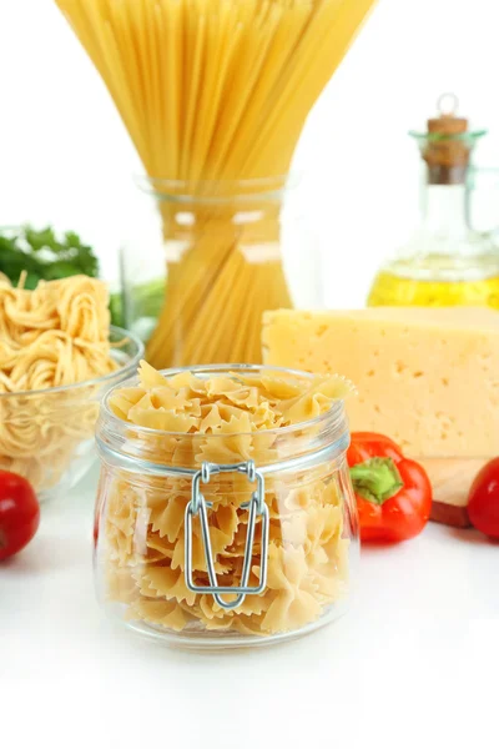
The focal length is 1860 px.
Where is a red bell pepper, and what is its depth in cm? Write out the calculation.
Position in the image: (388, 489)
Endpoints: (364, 432), (407, 538)
Span in the image = √((407 − 364)² + (538 − 432)²) = 114 px
Real span ≈ 5.9 cm
Distance from the camera = focal length × real span ÷ span in the image = 1860 × 5.9 ÷ 114 = 96.3 cm
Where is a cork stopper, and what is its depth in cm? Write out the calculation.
Position in the image: (447, 144)
Endpoints: (447, 184), (448, 94)
Span in the image = √((448 − 447)² + (184 − 94)²) = 90 px
Real span ≈ 5.4 cm
Distance from the camera = focal length × real span ÷ span in the image = 1860 × 5.4 ÷ 90 = 111.6 cm
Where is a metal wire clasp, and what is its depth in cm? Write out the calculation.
Position in the image: (250, 539)
Endpoints: (227, 466), (228, 609)
Span in the image = √((228 − 227)² + (609 − 466)²) = 143 px
Real span ≈ 6.3 cm
Distance from the camera = focal length × real span ÷ span in the image = 1860 × 6.3 ÷ 143 = 81.9 cm
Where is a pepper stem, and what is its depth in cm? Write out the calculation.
Position in the image: (376, 479)
Endpoints: (351, 477), (403, 482)
Span in the image = √((403 − 351)² + (482 − 477)²) = 52 px
Real span ≈ 2.7 cm
Distance from the camera = focal length × real span ÷ span in the image = 1860 × 2.7 ÷ 52 = 96.6 cm
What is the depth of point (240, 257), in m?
1.090
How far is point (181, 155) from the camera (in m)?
1.081
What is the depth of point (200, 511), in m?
0.814
